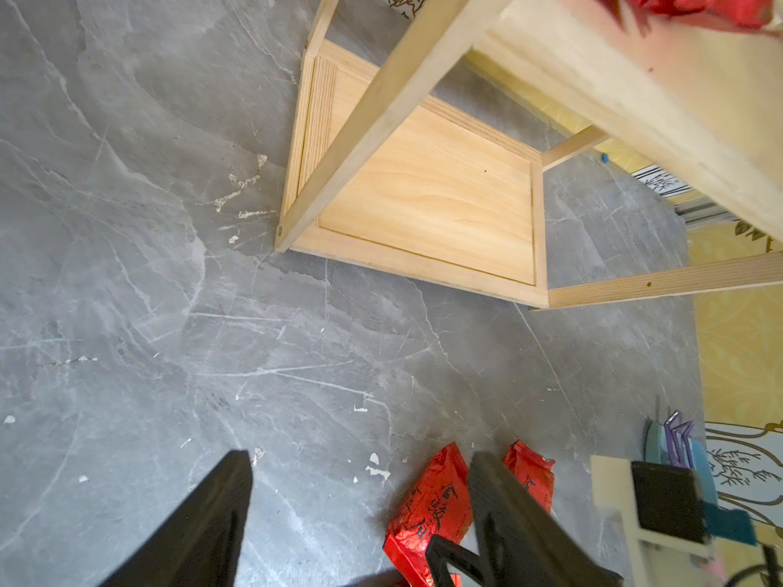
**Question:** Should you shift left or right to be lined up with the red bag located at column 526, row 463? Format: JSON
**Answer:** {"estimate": "right"}

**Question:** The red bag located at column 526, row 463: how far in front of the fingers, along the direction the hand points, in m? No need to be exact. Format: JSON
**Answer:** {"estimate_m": 0.15}

